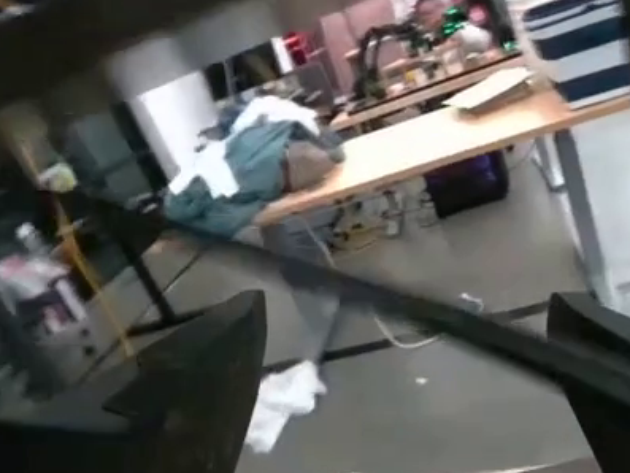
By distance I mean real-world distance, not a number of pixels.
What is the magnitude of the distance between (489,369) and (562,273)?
2.086 feet

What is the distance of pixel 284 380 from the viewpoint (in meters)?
2.181

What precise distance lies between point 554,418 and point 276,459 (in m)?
0.962

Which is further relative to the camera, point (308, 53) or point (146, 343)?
point (308, 53)

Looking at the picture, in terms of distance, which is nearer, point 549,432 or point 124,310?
point 549,432

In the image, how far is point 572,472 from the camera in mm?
348

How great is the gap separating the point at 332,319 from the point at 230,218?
3.217 feet

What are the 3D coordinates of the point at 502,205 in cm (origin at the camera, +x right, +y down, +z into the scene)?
(112.7, -18.5, 299.1)

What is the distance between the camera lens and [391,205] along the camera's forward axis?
350.6 centimetres

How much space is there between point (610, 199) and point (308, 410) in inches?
71.35

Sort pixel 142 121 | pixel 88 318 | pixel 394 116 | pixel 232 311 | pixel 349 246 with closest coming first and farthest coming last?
pixel 232 311
pixel 394 116
pixel 349 246
pixel 88 318
pixel 142 121

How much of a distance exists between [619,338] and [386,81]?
131.63 inches

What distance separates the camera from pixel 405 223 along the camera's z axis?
3.346m

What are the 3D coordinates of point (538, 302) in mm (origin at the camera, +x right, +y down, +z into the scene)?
(913, 269, 2023)

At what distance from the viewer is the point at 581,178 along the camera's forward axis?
1.734m

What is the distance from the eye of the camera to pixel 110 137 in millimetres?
5161

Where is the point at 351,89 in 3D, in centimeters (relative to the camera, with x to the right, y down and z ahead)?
(25.9, -101.0, 351.0)

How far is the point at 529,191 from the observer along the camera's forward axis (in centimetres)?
301.9

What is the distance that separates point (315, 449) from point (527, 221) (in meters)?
1.650

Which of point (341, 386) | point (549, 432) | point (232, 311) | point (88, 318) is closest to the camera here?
point (232, 311)

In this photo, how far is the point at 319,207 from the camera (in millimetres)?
1719

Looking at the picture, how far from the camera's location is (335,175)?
1858 mm

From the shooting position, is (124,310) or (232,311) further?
(124,310)
